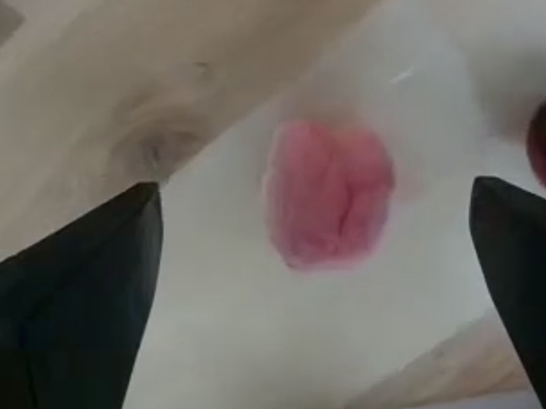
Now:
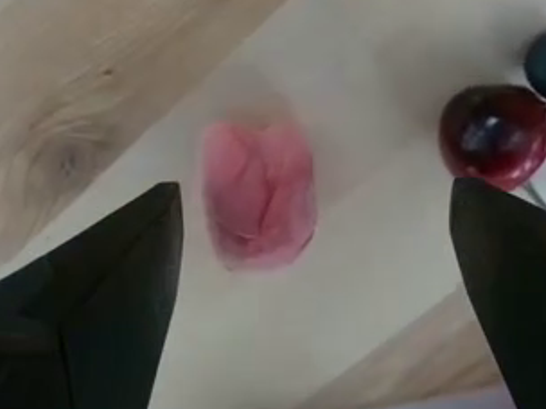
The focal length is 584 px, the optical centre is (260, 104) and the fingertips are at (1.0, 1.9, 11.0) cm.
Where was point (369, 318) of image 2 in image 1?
[429, 318]
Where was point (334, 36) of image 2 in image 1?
[427, 39]
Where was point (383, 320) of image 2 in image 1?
[443, 319]
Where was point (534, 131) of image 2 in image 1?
out of view
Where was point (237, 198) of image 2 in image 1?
[318, 198]
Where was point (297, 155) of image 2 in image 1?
[378, 157]
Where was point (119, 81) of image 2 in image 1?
[211, 74]
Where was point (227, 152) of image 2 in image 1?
[308, 151]
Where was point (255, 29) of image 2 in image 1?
[350, 28]
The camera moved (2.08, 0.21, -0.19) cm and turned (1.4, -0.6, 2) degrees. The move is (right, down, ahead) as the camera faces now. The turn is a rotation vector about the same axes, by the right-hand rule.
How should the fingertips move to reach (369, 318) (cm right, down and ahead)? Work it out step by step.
In image 1: (429, 318)
Lens distortion: small
Corrected for the turn = (429, 318) rotated by (-1.4, 0.6, -2) degrees = (445, 329)
Parallax in x = 445 - 369 = 76 px
Pixels from centre = 445 - 260 = 185 px
Depth = (focal length * move right - pixels from centre * move ahead) / parallax = (584 * 2.08 - 185 * (-0.19)) / 76 = (1214.72 - (-35.15)) / 76 = 1249.87 / 76 = 16.4 cm
Right of the camera = (x - centre x) * depth / focal length = (369 - 260) * 16.4 / 584 = 3.1 cm
Down from the camera = (y - centre y) * depth / focal length = (318 - 104) * 16.4 / 584 = 6.0 cm
Offset = (right, down, depth) - fingertips = (3.1, 6.0, 16.4) - (1.0, 1.9, 11.0) = (2.1, 4.1, 5.4) cm
Between the fingers? no
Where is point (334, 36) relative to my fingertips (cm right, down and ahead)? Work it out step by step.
In image 1: (427, 39)
Lens distortion: small
Corrected for the turn = (427, 39) rotated by (-1.4, 0.6, -2) degrees = (431, 47)
Parallax in x = 431 - 334 = 97 px
Pixels from centre = 431 - 260 = 171 px
Depth = (focal length * move right - pixels from centre * move ahead) / parallax = (584 * 2.08 - 171 * (-0.19)) / 97 = (1214.72 - (-32.49)) / 97 = 1247.21 / 97 = 12.9 cm
Right of the camera = (x - centre x) * depth / focal length = (334 - 260) * 12.9 / 584 = 1.6 cm
Down from the camera = (y - centre y) * depth / focal length = (36 - 104) * 12.9 / 584 = -1.5 cm
Offset = (right, down, depth) - fingertips = (1.6, -1.5, 12.9) - (1.0, 1.9, 11.0) = (0.6, -3.4, 1.9) cm
Between the fingers? no
